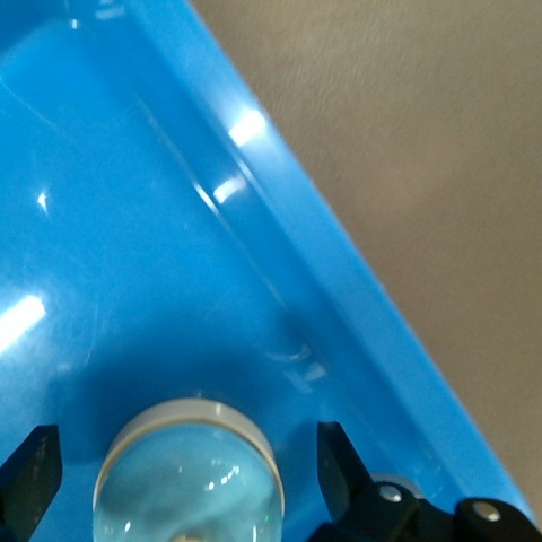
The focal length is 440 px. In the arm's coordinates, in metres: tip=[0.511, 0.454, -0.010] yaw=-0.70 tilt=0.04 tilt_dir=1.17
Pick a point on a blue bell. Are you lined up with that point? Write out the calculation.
Blue bell: at (189, 479)
Spot straight below the gripper: (188, 431)
Offset right in the image ≈ 0.003 m
Offset up in the image ≈ -0.003 m
Image right, in the arm's axes = (cos(yaw), sin(yaw)) = (cos(-0.70), sin(-0.70)) = (0.765, -0.644)
Image up, in the arm's axes = (-sin(yaw), cos(yaw)) = (0.644, 0.765)
Move = offset right × image right + offset up × image up = 0.003 × (0.765, -0.644) + (-0.003) × (0.644, 0.765) = (0.000, -0.004) m
New position = tip + move = (0.511, 0.454) + (0.000, -0.004) = (0.511, 0.450) m
Length of the move = √(0.000² + (-0.004)²) = 0.004 m
Lined up (within 0.02 m)? 0.004 < 0.02, so yes
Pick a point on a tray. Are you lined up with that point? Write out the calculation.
Tray: at (134, 225)
Spot straight below the gripper: (188, 431)
Offset right in the image ≈ -0.015 m
Offset up in the image ≈ 0.077 m
Image right, in the arm's axes = (cos(yaw), sin(yaw)) = (cos(-0.70), sin(-0.70)) = (0.765, -0.644)
Image up, in the arm's axes = (-sin(yaw), cos(yaw)) = (0.644, 0.765)
Move = offset right × image right + offset up × image up = -0.015 × (0.765, -0.644) + 0.077 × (0.644, 0.765) = (0.038, 0.069) m
New position = tip + move = (0.511, 0.454) + (0.038, 0.069) = (0.549, 0.523) m
Length of the move = √(0.038² + 0.069²) = 0.079 m
Lined up (within 0.02 m)? 0.079 ≥ 0.02, so no
